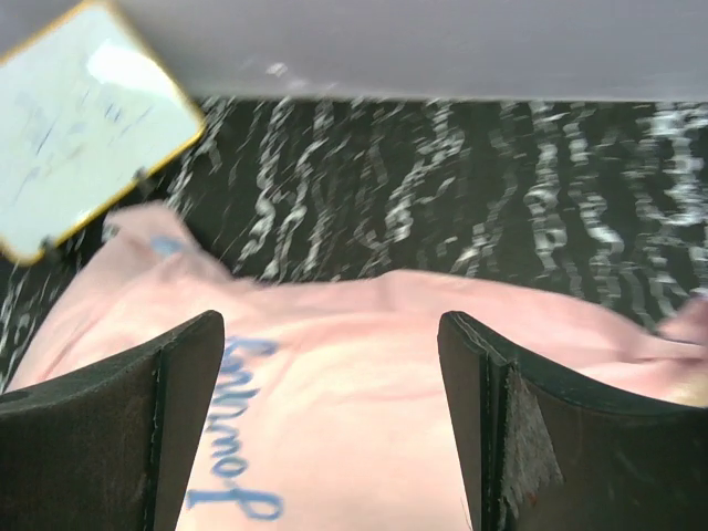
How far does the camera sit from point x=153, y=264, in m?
0.438 m
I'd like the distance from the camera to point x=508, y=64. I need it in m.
0.496 m
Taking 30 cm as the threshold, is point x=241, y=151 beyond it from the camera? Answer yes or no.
yes
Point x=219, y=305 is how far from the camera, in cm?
33.9 cm
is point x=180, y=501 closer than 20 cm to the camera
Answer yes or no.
yes
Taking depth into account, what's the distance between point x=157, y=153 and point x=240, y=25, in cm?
19.3 cm
